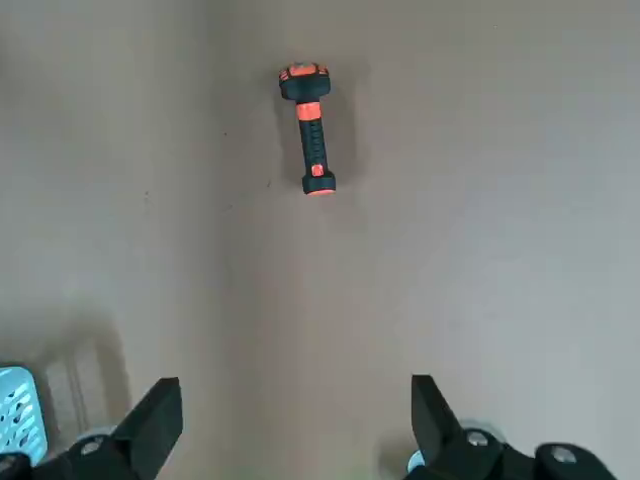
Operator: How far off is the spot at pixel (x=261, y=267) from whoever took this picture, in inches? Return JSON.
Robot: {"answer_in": 25.0}
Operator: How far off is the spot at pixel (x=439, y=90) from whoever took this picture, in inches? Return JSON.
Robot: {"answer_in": 23.5}
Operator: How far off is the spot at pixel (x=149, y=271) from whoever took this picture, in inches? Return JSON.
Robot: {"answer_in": 24.9}
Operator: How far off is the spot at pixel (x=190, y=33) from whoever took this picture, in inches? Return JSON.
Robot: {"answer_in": 22.8}
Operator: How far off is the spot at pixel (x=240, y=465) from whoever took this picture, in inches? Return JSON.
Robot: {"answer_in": 27.0}
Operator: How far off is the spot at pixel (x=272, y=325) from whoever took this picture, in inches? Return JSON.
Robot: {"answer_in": 25.5}
